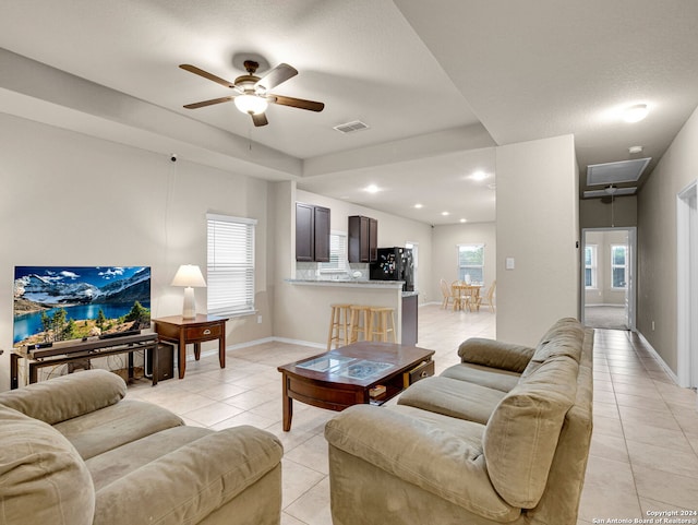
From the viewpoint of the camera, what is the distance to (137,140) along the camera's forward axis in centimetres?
396

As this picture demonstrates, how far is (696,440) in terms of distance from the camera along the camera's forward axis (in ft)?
8.50

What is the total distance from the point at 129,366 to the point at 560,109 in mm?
4793

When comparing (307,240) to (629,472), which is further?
(307,240)

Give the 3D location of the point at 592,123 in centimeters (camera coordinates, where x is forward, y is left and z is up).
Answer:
(341, -223, 127)

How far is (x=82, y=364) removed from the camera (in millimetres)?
3666

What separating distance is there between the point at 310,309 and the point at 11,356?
3372 mm

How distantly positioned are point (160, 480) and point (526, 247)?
3.76 m

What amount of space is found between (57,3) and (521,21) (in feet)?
8.95

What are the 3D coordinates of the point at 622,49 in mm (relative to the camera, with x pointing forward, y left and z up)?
(2230, -1636, 1273)

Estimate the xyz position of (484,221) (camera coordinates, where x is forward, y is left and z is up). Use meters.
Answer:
(11.13, -4.06, 1.24)

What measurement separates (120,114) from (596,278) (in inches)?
487

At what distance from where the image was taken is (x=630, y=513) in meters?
1.83

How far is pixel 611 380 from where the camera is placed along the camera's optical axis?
156 inches

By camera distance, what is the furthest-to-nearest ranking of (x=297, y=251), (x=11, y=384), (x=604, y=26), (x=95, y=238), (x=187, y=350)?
1. (x=297, y=251)
2. (x=187, y=350)
3. (x=95, y=238)
4. (x=11, y=384)
5. (x=604, y=26)

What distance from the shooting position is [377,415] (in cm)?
153

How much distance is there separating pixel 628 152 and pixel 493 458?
15.3 feet

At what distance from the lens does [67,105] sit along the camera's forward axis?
10.3 ft

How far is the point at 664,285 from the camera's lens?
451 centimetres

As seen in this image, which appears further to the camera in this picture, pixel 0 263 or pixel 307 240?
pixel 307 240

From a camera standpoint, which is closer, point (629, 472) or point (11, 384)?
point (629, 472)

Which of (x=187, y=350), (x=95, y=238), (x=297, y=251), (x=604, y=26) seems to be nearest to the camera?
(x=604, y=26)

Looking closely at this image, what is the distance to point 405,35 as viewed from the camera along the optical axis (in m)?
2.54
